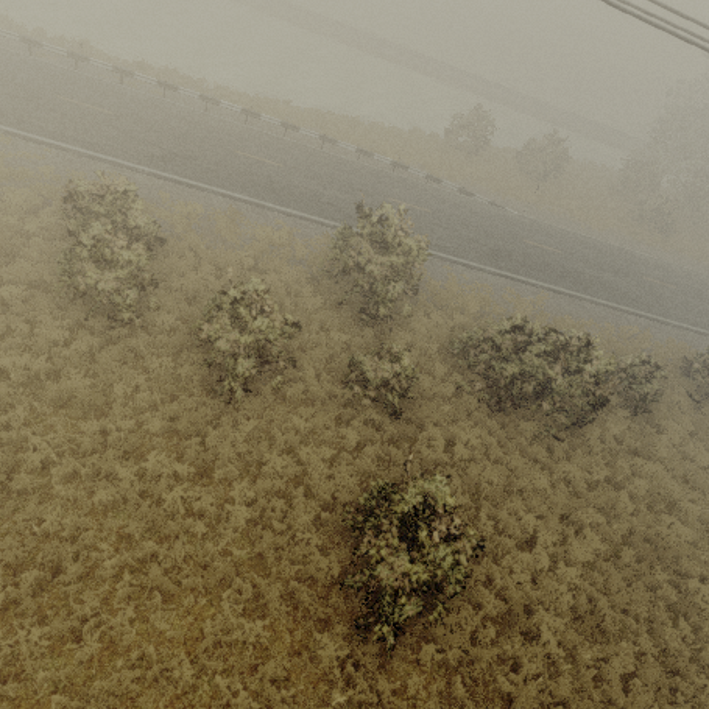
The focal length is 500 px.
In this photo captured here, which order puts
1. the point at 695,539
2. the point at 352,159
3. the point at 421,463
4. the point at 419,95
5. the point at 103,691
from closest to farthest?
the point at 103,691
the point at 421,463
the point at 695,539
the point at 352,159
the point at 419,95

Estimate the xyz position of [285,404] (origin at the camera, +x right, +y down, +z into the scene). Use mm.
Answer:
(-1818, 1277, 13637)

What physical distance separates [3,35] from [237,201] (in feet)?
46.6

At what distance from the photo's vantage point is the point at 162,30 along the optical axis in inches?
1326

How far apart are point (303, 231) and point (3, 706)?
15.6 meters

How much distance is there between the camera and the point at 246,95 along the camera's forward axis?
26.3 meters

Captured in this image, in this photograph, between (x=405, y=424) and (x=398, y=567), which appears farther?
(x=405, y=424)

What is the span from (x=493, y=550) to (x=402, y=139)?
25709 mm

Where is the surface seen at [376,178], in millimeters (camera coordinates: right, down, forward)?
(1138, -9089, 24828)

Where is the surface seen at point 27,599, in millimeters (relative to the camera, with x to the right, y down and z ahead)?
(-5396, 3993, 8861)

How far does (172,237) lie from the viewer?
16930 mm

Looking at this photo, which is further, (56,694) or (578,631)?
(578,631)

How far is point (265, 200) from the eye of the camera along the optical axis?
20.1m

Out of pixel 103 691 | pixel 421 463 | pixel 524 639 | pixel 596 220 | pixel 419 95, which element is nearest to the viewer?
pixel 103 691

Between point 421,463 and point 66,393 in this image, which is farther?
point 421,463

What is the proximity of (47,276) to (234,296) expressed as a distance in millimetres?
5817

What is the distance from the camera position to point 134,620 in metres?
9.34

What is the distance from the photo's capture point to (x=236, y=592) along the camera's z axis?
9809mm
